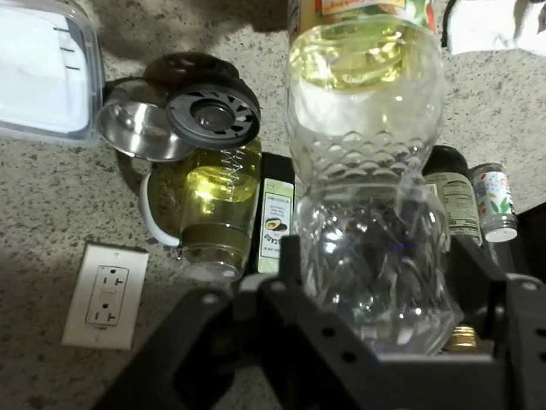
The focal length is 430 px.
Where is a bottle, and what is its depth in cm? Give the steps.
Position in the image: (498, 222)
Endpoints: (488, 163), (502, 241)
Apparent size = sqrt((502 - 488)^2 + (241 - 163)^2) = 79 px
Real size: about 11.2 cm
Depth = focal length * real size / apparent size = 430 * 11.2 / 79 = 61.0 cm
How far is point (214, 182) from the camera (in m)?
0.495
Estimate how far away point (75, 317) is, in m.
0.466
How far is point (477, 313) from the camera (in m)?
0.138
